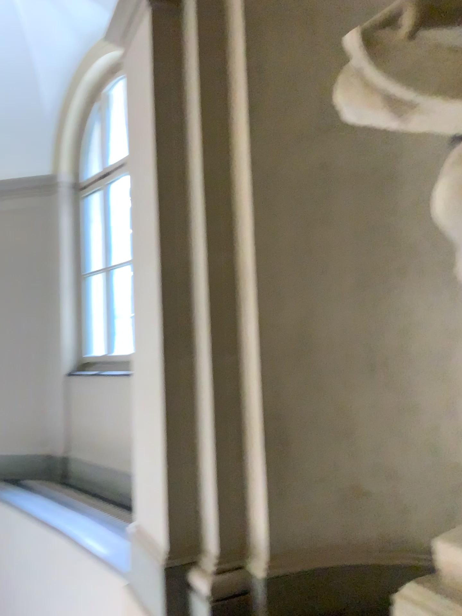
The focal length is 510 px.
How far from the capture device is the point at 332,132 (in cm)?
255

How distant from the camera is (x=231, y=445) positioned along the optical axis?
2.45 m

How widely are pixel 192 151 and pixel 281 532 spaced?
1845 mm

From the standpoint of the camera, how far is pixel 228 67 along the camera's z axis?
258cm

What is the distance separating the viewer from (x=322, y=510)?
7.75ft

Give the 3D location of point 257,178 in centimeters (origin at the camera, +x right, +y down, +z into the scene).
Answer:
(12, -61, 246)

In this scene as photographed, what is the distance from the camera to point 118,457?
181 inches

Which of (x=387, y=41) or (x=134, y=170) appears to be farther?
(x=134, y=170)

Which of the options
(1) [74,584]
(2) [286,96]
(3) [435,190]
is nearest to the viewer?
(3) [435,190]

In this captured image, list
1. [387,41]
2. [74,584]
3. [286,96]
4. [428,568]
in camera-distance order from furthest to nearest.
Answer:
1. [74,584]
2. [286,96]
3. [428,568]
4. [387,41]

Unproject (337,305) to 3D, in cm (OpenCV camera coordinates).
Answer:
(50, 0, 246)

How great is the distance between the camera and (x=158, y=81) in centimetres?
266

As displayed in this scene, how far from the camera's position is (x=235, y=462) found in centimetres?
244

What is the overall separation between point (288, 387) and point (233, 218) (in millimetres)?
868

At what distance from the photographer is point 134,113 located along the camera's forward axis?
272 cm

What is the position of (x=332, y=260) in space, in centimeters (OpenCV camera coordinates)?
(48, -22, 248)

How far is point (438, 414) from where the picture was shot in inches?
91.7

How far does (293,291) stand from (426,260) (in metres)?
0.63

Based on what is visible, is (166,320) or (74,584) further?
(74,584)

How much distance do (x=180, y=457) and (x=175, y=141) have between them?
1.59 m

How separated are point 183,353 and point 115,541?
5.35 feet

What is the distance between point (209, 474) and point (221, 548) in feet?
1.10

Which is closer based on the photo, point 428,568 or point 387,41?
point 387,41
